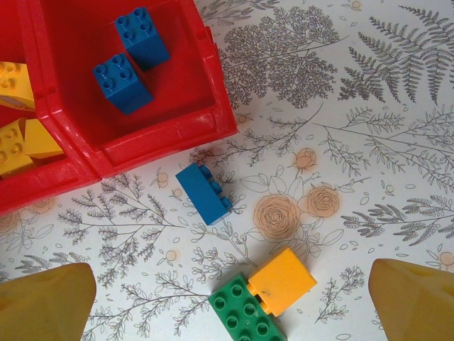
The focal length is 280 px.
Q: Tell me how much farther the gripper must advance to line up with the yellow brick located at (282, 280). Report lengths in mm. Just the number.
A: 76
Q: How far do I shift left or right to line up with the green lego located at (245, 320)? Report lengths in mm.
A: 11 to the right
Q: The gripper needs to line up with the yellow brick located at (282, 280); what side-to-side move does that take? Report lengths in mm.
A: 38 to the right
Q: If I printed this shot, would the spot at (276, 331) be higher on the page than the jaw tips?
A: no
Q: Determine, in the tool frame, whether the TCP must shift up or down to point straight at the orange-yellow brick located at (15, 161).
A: down
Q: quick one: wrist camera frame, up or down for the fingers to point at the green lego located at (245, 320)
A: down
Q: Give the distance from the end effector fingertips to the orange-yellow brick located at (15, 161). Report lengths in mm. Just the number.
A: 253
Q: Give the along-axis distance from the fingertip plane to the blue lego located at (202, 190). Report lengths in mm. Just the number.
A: 121
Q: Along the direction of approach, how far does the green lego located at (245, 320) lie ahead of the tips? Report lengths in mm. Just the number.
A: 70
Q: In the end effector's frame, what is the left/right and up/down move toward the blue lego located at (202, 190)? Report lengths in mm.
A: 21 to the left; 34 down
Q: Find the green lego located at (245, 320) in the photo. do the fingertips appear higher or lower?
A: higher
